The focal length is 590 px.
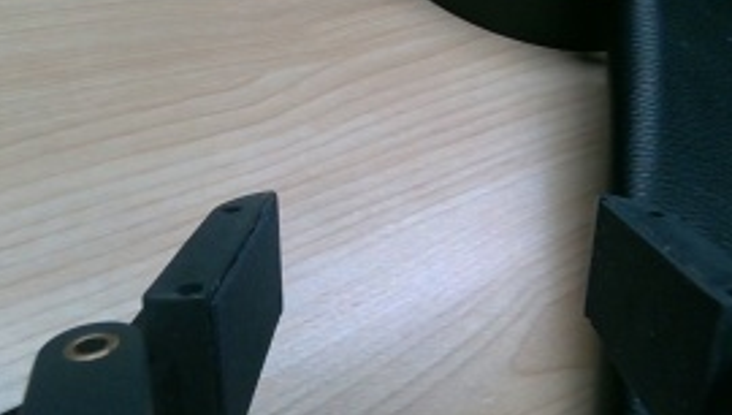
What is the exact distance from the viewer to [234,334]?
76mm

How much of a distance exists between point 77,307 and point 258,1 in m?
0.147

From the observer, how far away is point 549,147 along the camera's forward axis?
0.695 ft

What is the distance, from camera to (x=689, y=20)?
0.220 m

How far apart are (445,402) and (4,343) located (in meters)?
0.103

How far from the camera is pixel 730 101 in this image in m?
0.200

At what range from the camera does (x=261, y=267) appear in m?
0.089

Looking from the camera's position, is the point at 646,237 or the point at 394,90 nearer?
the point at 646,237

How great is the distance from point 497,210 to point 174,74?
0.118 meters

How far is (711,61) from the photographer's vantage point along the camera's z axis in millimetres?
209

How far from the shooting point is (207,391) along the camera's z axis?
71 mm

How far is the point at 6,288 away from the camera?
0.143 m

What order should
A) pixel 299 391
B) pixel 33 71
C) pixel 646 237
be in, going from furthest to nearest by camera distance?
pixel 33 71, pixel 299 391, pixel 646 237

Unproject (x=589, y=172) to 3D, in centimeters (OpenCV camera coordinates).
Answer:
(7.9, -1.3, 20.7)

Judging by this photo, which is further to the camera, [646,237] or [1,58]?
[1,58]

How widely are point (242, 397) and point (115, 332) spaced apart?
0.066ft

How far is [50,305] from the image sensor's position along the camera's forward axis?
0.467 ft

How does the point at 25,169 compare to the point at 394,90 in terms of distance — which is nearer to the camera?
the point at 25,169

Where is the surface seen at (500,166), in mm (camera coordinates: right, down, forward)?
(46, -14, 201)

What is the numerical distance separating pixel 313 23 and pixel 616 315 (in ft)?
0.595

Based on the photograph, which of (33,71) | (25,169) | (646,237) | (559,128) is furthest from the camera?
(559,128)

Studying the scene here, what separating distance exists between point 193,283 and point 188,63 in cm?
15.5

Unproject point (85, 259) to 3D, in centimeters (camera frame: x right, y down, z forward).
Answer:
(-7.2, 1.3, 15.2)
